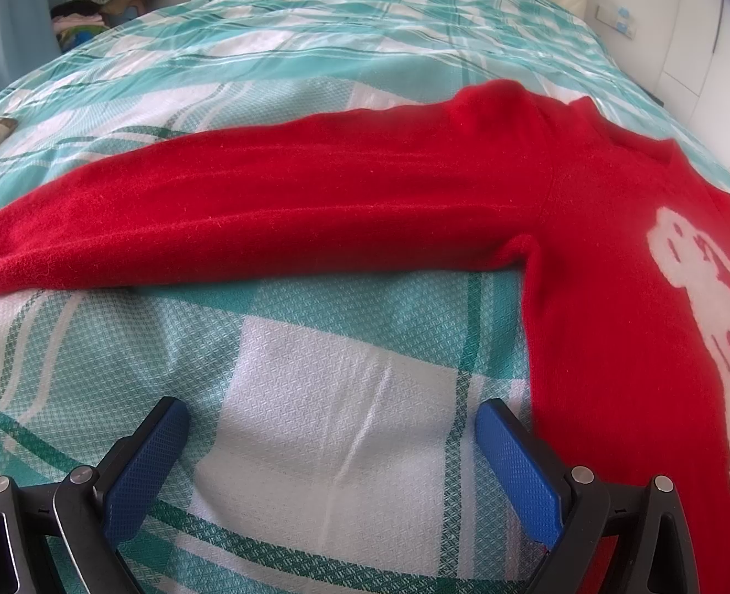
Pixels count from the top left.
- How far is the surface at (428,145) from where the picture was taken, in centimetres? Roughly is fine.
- 16 centimetres
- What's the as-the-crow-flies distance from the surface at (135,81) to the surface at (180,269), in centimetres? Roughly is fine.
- 28 centimetres
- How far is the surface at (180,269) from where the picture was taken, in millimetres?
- 108 millimetres
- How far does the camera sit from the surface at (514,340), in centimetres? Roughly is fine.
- 11 centimetres
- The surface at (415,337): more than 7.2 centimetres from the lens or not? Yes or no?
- Yes
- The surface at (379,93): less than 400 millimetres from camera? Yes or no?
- Yes
